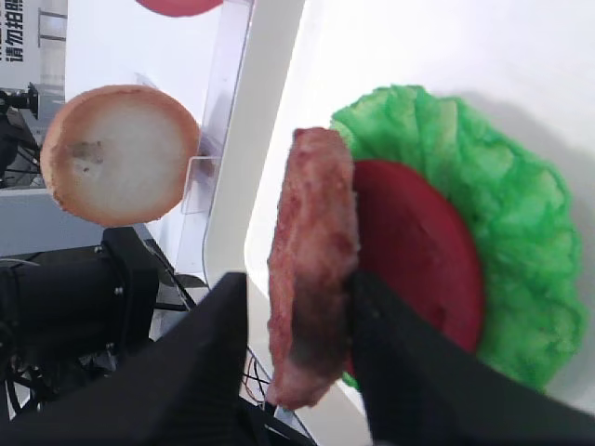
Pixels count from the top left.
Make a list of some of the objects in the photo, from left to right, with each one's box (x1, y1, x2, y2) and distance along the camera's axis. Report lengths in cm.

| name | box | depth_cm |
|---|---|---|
| green lettuce leaf | [332, 86, 588, 390] | 13.1 |
| red round object | [353, 160, 484, 352] | 14.8 |

